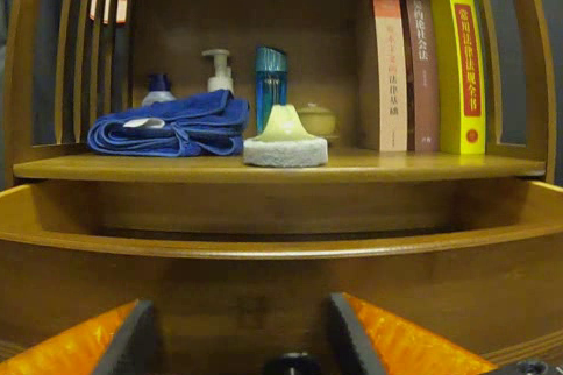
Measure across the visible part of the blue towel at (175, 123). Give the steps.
Physical size ~ 19.0 cm
Opposite edges: (91, 126), (244, 122)
Size in pixels = sqrt((244 - 91)**2 + (126 - 122)**2) = 153 px
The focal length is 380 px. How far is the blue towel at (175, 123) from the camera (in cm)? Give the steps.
Distance from the camera = focal length * physical size / size in pixels = 380 * 19.0 / 153 = 47.2 cm
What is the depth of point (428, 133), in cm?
50.0
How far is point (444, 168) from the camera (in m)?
0.319
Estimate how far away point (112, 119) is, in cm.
46.9
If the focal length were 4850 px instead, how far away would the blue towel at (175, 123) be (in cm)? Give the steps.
Distance from the camera = focal length * physical size / size in pixels = 4850 * 19.0 / 153 = 602.3 cm
